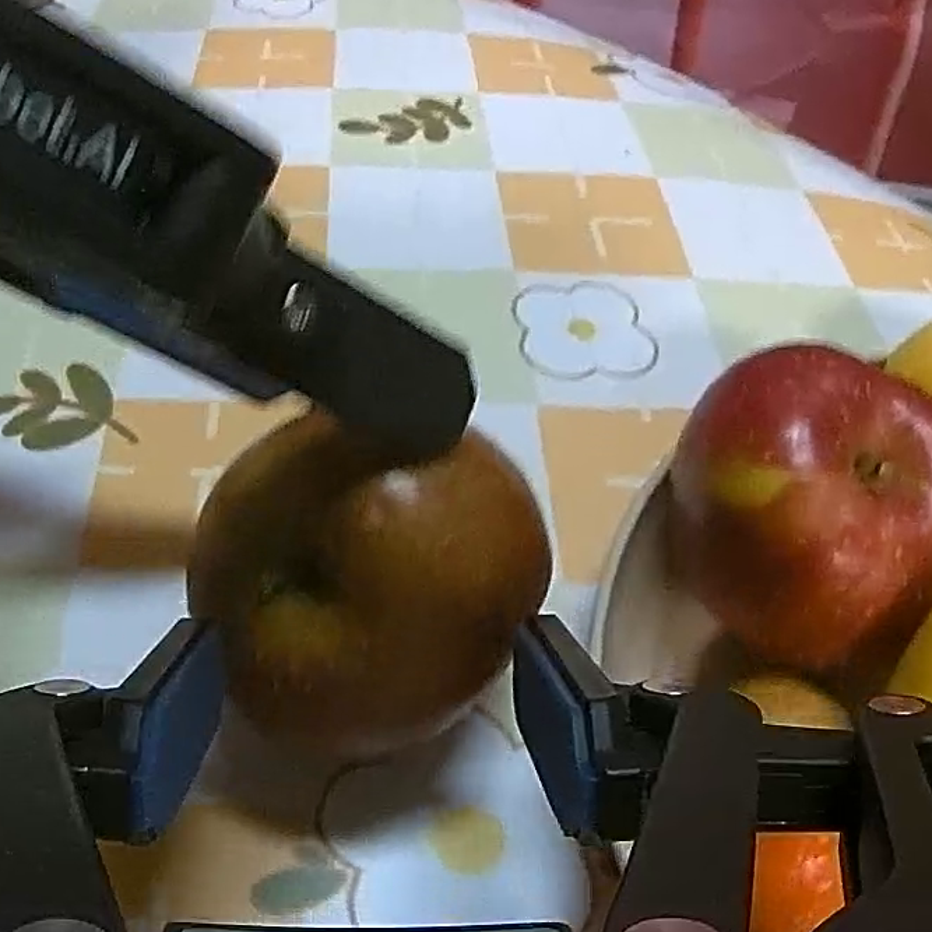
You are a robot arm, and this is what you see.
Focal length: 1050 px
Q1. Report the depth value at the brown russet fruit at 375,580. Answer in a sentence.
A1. The depth of the brown russet fruit at 375,580 is 5.2 inches.

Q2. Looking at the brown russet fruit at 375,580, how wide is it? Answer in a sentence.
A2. Width-wise, the brown russet fruit at 375,580 comes in at 1.9 inches.

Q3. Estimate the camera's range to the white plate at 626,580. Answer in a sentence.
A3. The camera's distance to the white plate at 626,580 comes out to 7.7 inches.

